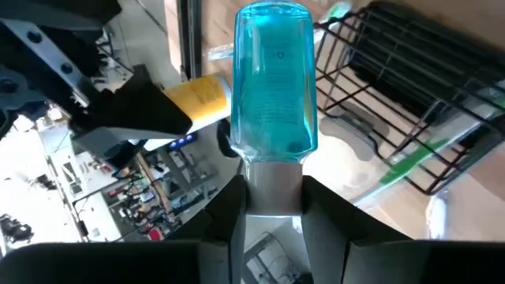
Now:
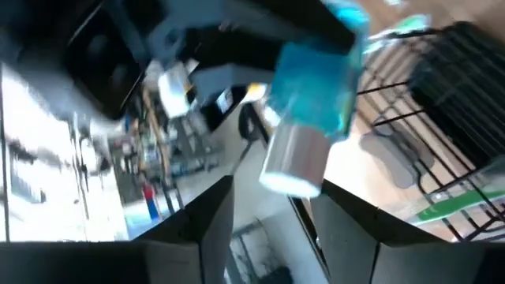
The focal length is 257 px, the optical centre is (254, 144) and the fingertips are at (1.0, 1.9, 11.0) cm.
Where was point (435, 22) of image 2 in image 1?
[355, 5]
